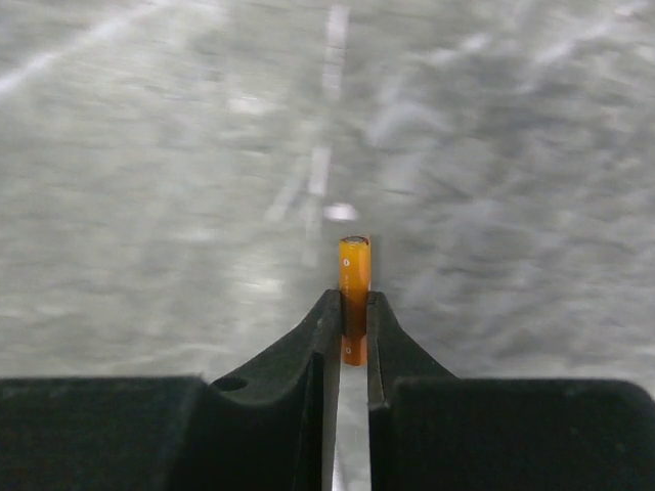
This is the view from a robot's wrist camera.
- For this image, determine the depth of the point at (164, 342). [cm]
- About 16.2 centimetres.
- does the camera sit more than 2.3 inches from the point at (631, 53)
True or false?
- True.
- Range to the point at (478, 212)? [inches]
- About 5.6 inches.
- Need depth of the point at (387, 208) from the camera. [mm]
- About 144 millimetres.
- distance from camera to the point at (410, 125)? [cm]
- About 13.7 centimetres.
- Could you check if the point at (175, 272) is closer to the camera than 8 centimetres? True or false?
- False.
